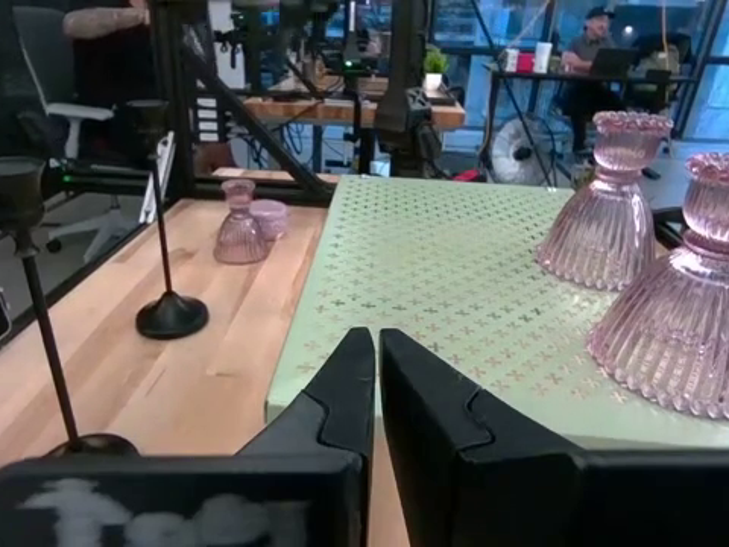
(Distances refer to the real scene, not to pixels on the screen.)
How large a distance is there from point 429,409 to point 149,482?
46 mm

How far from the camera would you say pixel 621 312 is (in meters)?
0.223

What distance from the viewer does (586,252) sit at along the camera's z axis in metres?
0.293

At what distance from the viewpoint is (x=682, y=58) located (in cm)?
378.1

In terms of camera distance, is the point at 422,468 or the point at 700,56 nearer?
the point at 422,468

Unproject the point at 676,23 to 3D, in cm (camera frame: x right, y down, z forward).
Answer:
(236.4, -189.6, 383.2)

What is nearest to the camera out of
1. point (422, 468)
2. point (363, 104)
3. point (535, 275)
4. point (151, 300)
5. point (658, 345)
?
point (422, 468)

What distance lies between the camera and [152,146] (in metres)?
0.399

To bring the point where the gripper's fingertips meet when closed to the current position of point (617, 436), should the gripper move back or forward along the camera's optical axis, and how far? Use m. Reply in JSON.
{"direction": "forward", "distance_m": 0.077}

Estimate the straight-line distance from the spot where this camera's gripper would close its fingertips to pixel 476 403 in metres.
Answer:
0.039

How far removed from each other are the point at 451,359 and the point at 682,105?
4.879m

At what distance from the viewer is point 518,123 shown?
3.451 meters

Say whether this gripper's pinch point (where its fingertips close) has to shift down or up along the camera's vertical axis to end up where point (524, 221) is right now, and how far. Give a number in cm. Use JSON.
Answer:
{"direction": "up", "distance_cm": 5.8}

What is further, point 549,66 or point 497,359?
point 549,66

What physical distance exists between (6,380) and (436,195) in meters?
0.386

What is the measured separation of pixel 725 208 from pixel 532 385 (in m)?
0.096

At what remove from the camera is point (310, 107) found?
1708mm

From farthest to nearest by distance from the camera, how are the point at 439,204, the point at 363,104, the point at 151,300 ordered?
the point at 363,104
the point at 151,300
the point at 439,204

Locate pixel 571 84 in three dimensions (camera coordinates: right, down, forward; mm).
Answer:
(1468, -1343, 3564)

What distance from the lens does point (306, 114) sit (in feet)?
5.635

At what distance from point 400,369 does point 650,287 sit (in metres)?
0.171

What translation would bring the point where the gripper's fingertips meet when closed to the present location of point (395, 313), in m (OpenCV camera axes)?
(0.011, 0.002, 0.143)

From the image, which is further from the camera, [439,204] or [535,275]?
[439,204]

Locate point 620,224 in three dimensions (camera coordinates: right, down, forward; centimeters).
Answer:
(14.4, -2.8, 28.5)

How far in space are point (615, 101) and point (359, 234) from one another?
3861mm

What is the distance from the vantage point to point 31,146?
2.574 ft

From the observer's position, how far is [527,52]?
353.5 cm
